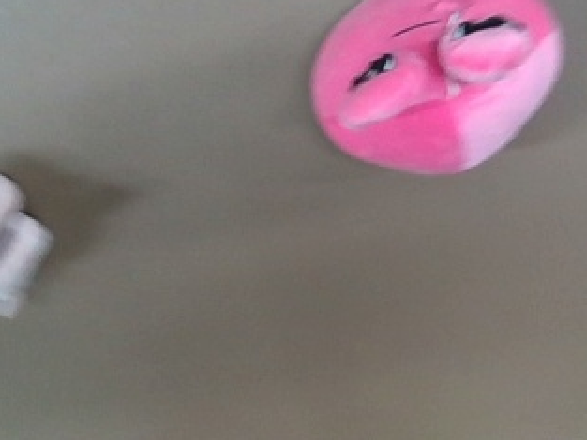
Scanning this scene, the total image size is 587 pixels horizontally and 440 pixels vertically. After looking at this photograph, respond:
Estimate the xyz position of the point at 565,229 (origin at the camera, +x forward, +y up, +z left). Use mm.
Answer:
(639, -9, -248)

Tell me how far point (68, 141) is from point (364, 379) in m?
0.38

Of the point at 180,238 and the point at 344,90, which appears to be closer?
the point at 344,90

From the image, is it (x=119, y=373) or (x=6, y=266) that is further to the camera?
(x=119, y=373)

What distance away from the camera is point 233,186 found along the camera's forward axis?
70.1 centimetres

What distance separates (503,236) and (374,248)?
0.402 feet

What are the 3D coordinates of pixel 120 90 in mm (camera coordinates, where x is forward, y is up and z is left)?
(689, 120, 157)

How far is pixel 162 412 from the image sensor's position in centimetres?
83.2

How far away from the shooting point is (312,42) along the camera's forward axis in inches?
24.72

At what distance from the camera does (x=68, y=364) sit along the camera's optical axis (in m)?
0.83

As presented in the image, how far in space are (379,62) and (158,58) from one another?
0.28 meters

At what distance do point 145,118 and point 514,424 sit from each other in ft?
1.56

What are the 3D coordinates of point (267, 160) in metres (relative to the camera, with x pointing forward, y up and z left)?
(0.682, 0.056, 0.023)

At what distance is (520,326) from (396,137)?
0.28 metres

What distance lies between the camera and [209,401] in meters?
0.81

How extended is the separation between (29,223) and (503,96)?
48.9cm

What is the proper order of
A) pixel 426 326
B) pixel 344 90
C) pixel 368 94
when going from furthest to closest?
pixel 426 326 → pixel 344 90 → pixel 368 94

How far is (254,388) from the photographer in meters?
0.79

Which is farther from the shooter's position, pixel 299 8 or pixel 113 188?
pixel 113 188

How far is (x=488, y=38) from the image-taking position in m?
0.42

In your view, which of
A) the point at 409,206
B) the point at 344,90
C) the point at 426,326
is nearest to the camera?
the point at 344,90

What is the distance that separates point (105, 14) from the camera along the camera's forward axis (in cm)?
66.2

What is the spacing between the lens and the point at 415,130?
19.31 inches
